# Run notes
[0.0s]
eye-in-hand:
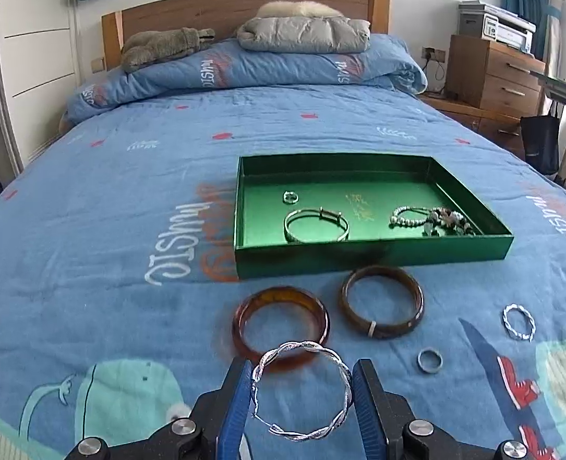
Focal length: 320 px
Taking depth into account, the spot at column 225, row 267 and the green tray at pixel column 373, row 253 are 13.9 cm apart.
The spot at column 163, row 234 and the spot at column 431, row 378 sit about 30.7 cm from each other.
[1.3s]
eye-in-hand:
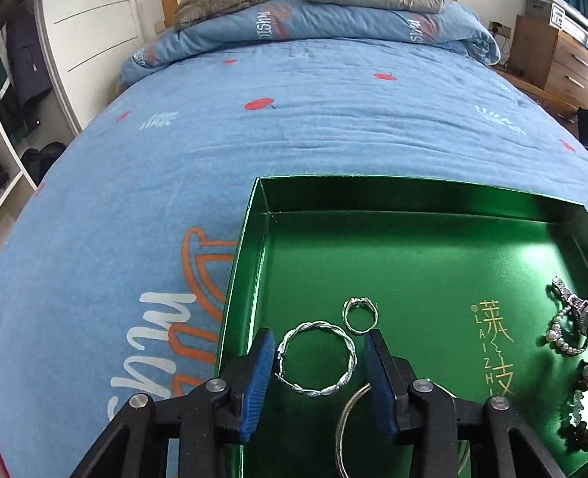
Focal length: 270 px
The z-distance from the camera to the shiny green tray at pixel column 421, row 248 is 15.9 cm.
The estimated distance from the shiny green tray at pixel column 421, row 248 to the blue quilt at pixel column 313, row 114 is 22.2 cm.
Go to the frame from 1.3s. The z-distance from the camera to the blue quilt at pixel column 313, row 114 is 30.2 cm.
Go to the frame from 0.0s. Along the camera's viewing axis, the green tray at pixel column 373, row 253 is 28.4 cm out.
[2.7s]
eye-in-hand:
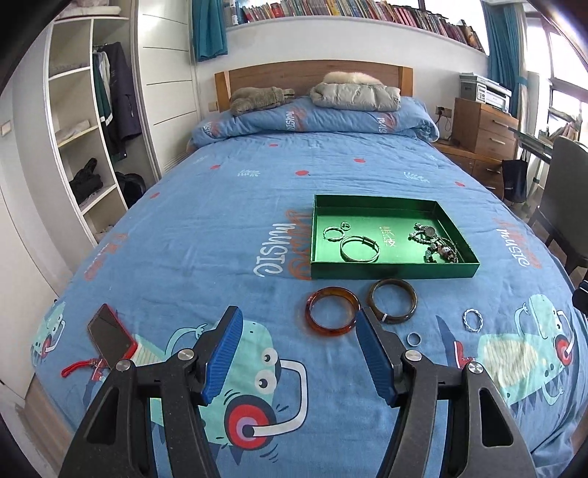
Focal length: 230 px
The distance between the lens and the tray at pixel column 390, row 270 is 32.3 cm.
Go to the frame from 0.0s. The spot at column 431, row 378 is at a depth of 19.8 cm.
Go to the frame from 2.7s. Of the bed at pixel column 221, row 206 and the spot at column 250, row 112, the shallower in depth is the bed at pixel column 221, row 206.
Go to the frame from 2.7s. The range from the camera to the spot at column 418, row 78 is 123.8 cm.
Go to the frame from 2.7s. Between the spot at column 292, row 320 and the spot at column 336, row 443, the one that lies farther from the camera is the spot at column 292, row 320.
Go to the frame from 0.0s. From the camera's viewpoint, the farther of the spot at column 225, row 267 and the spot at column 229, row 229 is the spot at column 229, row 229.
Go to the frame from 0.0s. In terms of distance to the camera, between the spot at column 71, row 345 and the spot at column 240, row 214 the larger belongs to the spot at column 240, row 214.
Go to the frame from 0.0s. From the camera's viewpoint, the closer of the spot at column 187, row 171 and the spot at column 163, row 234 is the spot at column 163, row 234.
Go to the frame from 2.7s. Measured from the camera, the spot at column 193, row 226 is 49.6 cm away.
